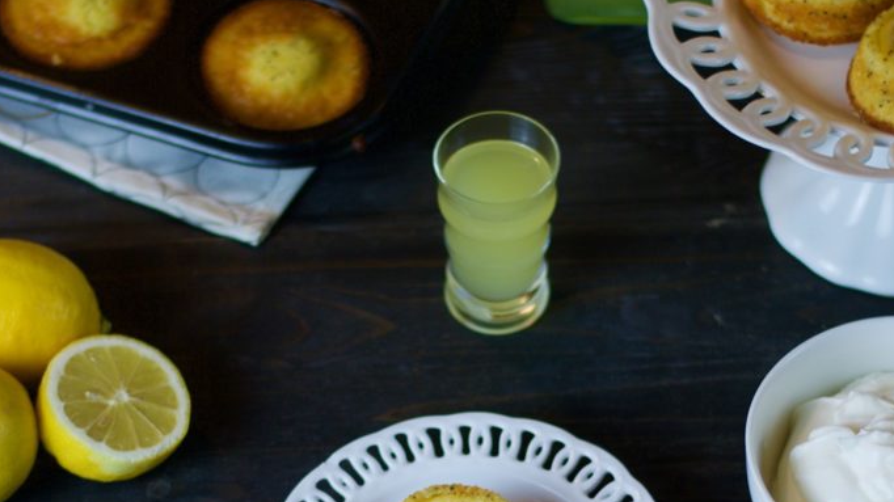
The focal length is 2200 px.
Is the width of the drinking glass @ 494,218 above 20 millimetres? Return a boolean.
true
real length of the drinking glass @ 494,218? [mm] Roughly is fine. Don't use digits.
ninety-seven millimetres
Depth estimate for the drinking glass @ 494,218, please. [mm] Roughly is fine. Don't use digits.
nine hundred forty-three millimetres
